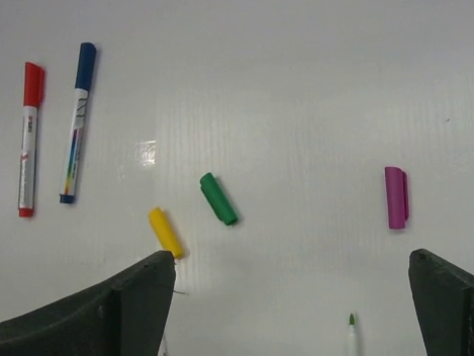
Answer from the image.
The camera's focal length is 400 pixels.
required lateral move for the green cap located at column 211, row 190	Left
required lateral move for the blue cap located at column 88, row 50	Left
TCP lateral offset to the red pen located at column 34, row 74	9.2 in to the left
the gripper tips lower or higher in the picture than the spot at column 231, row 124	Lower
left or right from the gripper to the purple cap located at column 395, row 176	Right
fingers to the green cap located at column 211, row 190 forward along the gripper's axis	4.7 in
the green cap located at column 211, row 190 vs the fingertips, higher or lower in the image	Higher
